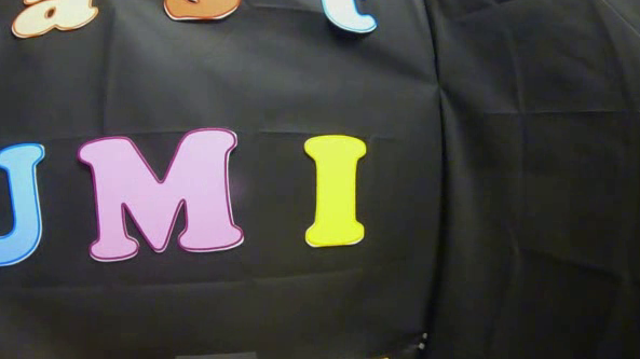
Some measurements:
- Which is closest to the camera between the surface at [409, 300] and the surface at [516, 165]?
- The surface at [516, 165].
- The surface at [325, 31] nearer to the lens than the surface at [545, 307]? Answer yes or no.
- No.
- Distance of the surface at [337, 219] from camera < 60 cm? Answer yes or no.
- No.
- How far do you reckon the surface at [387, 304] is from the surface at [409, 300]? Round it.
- 9 cm.
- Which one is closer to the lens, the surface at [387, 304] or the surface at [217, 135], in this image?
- The surface at [217, 135].
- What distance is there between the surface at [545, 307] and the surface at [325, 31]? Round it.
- 105 cm.
